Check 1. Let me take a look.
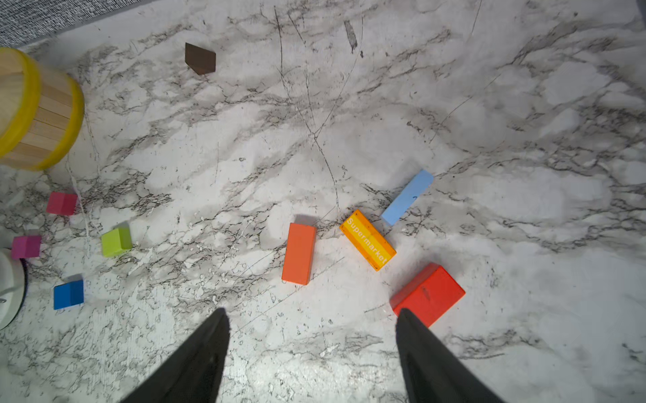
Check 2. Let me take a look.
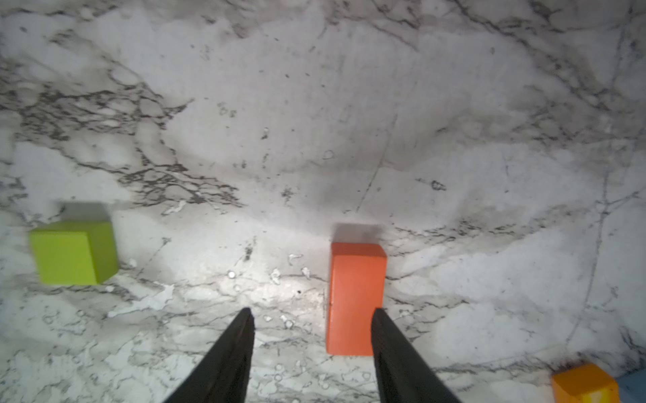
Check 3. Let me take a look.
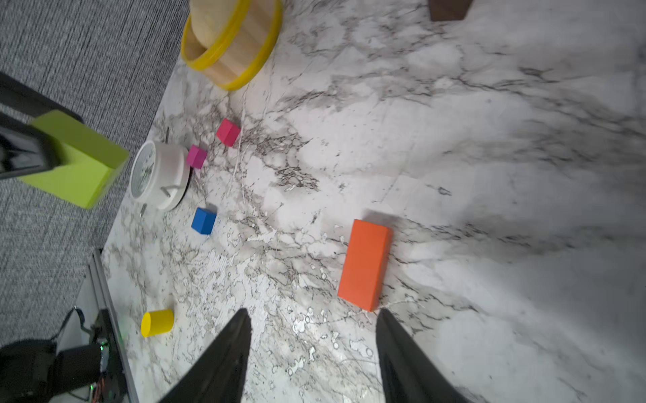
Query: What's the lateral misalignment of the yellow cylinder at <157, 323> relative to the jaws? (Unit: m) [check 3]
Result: Should be 0.21 m to the left.
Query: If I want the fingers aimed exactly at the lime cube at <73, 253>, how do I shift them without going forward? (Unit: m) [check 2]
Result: 0.13 m to the left and 0.01 m up, roughly.
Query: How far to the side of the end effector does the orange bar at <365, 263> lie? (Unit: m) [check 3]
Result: Around 0.04 m to the right.
